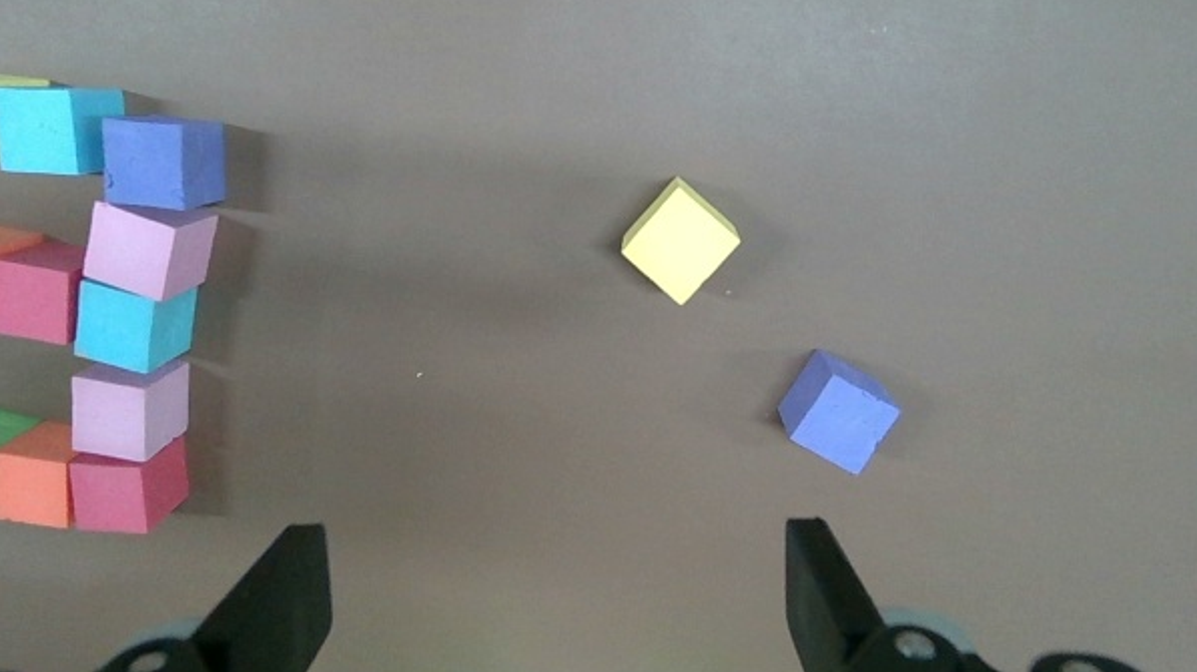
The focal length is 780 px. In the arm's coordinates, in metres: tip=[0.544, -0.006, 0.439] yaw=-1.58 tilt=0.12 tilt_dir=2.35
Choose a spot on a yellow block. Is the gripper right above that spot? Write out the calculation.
Yellow block: pixel (678, 243)
Going straight down, the gripper lands at: (639, 209)
Gap right in the picture ≈ 0.029 m
Gap up in the picture ≈ -0.015 m
Picture right, in the arm's axes = (cos(yaw), sin(yaw)) = (cos(-1.58), sin(-1.58)) = (-0.009, -1.000)
Picture up, in the arm's axes = (-sin(yaw), cos(yaw)) = (1.000, -0.009)
Move = gap right · picture right + gap up · picture up = 0.029 · (-0.009, -1.000) + (-0.015) · (1.000, -0.009) = (-0.015, -0.029) m
Target = tip + move = (0.544, -0.006) + (-0.015, -0.029) = (0.529, -0.035) m
Length of the move = √((-0.015)² + (-0.029)²) = 0.033 m
Lined up (within 0.02 m)? 0.033 ≥ 0.02, so no
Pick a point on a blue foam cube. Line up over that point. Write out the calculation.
Blue foam cube: pixel (835, 410)
Going straight down, the gripper lands at: (639, 209)
Gap right in the picture ≈ 0.143 m
Gap up in the picture ≈ -0.138 m
Picture right, in the arm's axes = (cos(yaw), sin(yaw)) = (cos(-1.58), sin(-1.58)) = (-0.009, -1.000)
Picture up, in the arm's axes = (-sin(yaw), cos(yaw)) = (1.000, -0.009)
Move = gap right · picture right + gap up · picture up = 0.143 · (-0.009, -1.000) + (-0.138) · (1.000, -0.009) = (-0.139, -0.142) m
Target = tip + move = (0.544, -0.006) + (-0.139, -0.142) = (0.405, -0.148) m
Length of the move = √((-0.139)² + (-0.142)²) = 0.199 m
Already lined up (within 0.02 m)? 0.199 ≥ 0.02, so no
